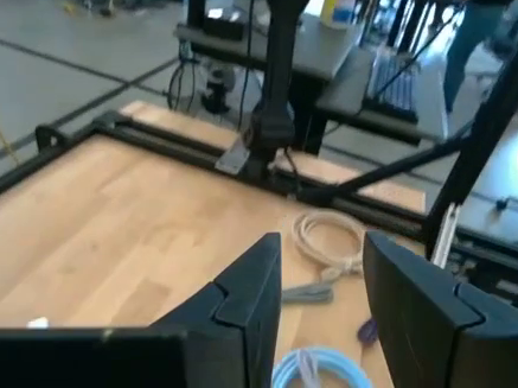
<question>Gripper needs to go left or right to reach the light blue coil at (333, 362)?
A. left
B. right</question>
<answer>B.</answer>
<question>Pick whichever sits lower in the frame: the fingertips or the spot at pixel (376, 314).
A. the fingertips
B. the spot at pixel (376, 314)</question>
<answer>B.</answer>
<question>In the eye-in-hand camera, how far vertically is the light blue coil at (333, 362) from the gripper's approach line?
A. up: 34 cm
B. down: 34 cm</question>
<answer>B.</answer>
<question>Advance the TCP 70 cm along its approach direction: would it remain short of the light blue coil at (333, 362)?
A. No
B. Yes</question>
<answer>A.</answer>
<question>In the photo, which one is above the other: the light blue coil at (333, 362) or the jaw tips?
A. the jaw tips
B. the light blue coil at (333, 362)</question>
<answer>A.</answer>
